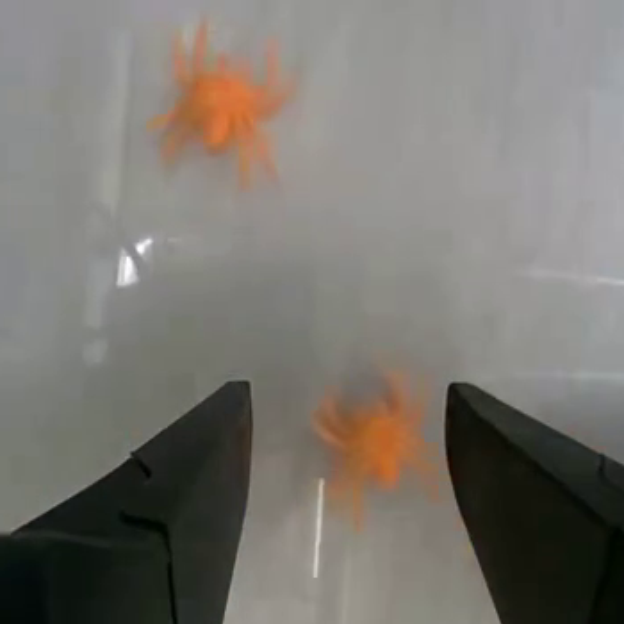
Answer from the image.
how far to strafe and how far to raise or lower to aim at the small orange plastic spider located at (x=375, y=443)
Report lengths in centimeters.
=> It needs 0.5 centimetres right and 1.6 centimetres down.
